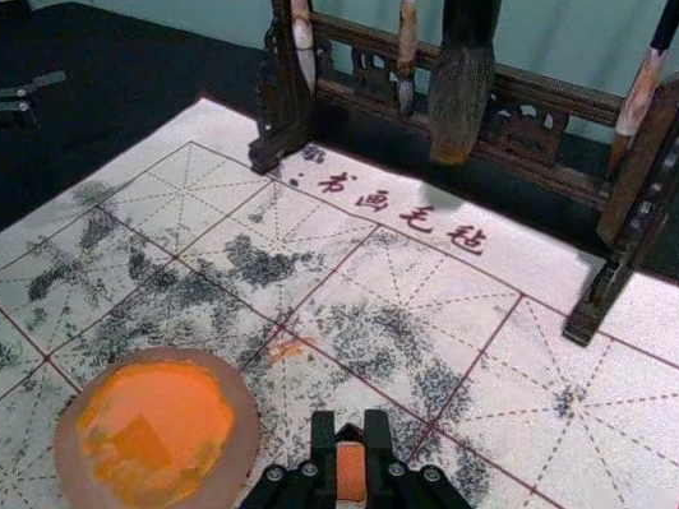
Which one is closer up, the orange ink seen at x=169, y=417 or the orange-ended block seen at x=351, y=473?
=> The nearer one is the orange-ended block.
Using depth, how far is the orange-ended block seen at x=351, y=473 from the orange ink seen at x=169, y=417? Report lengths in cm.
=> Around 12.5 centimetres.
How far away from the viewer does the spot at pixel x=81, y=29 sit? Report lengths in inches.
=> It's roughly 24.7 inches from the lens.
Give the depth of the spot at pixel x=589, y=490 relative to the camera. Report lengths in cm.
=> Roughly 21.4 centimetres.
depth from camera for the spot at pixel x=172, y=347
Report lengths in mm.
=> I'd say 269 millimetres.
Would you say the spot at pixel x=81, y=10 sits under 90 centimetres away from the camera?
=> yes
